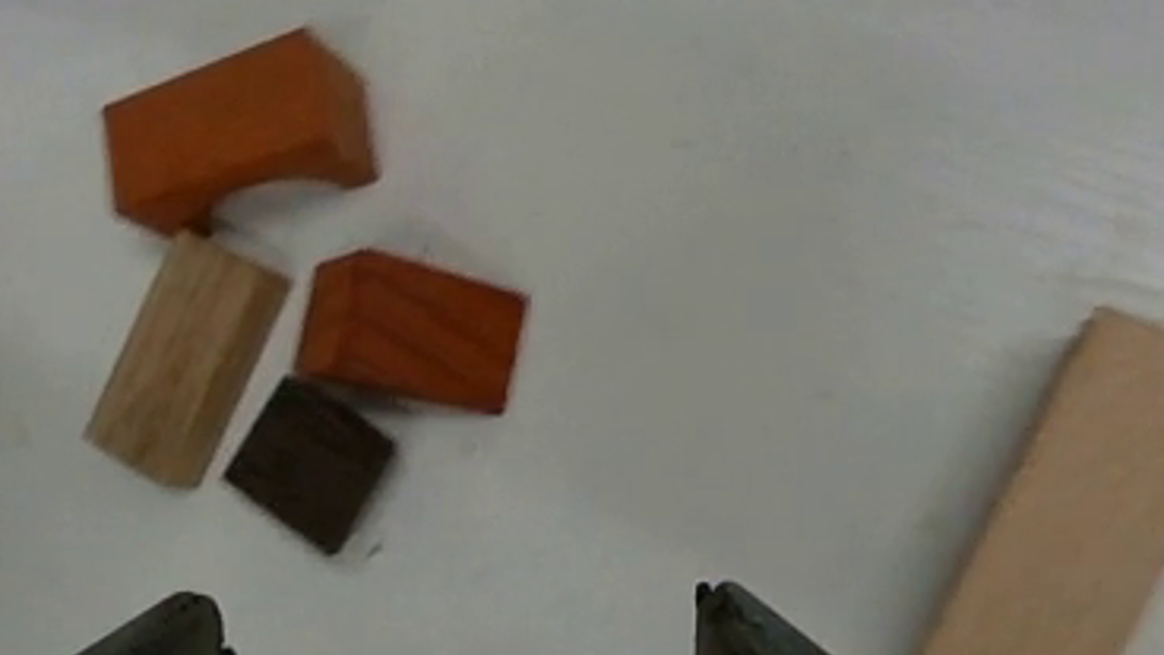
[request] With the gripper camera view in mind, would the orange-brown block at 279,109 be wider than 7 centimeters? Answer yes or no.
[reply] No
[request] What camera-frame translation would place the near-black brown block at 314,457 exactly where the orange-brown block at 279,109 is (left/right, up/down, forward/back)?
[reply] Left 0.8 centimeters, then up 8.1 centimeters, then forward 0.0 centimeters
